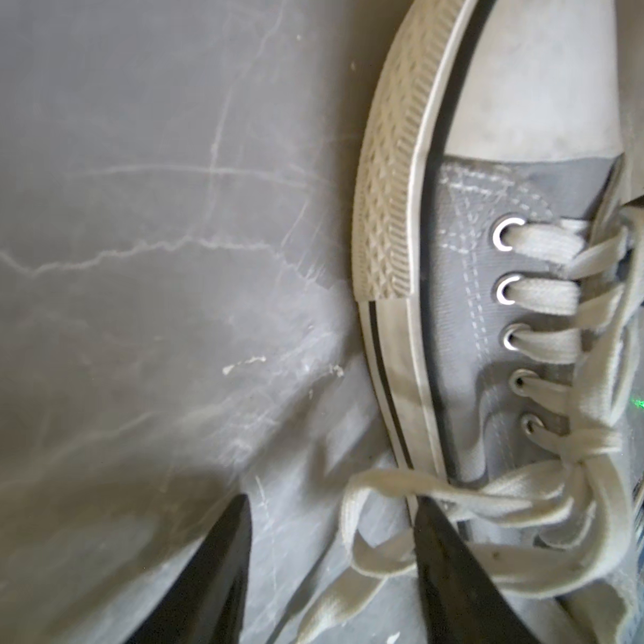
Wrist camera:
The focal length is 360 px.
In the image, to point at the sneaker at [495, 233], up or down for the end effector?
up
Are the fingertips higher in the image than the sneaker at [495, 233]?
no
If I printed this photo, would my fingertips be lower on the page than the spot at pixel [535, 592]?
no
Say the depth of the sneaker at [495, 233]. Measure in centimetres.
about 9.3 centimetres
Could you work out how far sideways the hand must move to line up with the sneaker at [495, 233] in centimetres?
right 4.3 centimetres
